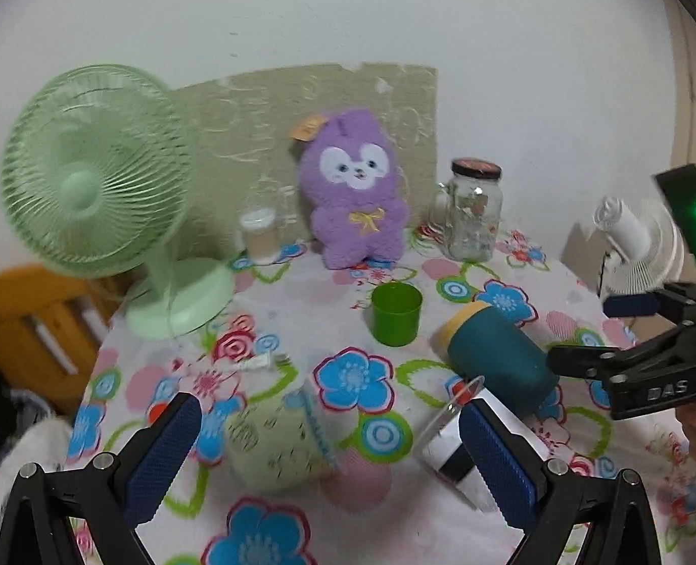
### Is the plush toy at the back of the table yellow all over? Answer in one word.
No

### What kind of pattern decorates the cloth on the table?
It has colourful flowers, circles and green leafy loops on a pale background.

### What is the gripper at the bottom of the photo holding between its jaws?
Nothing, its jaws are open

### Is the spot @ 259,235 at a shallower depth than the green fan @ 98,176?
Nope

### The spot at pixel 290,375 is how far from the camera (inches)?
11.3 inches

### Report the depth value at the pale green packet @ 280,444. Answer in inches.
6.6 inches

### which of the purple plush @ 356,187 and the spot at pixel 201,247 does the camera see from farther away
The spot at pixel 201,247

